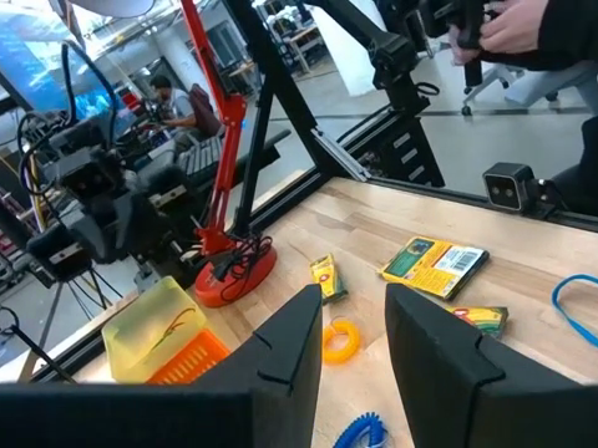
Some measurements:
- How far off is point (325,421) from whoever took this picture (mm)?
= 356
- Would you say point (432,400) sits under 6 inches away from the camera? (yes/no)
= yes
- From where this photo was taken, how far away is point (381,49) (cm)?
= 80.3
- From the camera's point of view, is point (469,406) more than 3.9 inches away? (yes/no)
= no
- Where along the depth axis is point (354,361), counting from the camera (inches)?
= 15.6
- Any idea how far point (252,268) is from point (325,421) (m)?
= 0.303
